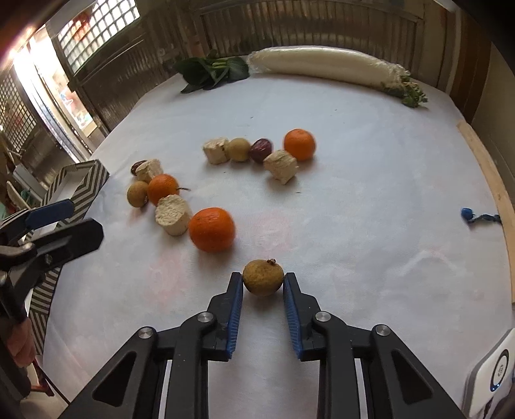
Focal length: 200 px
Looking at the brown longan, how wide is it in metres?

0.025

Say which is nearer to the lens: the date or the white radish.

date

